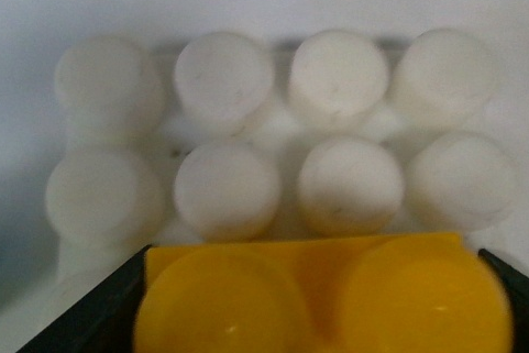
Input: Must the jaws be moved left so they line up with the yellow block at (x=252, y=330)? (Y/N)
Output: Y.
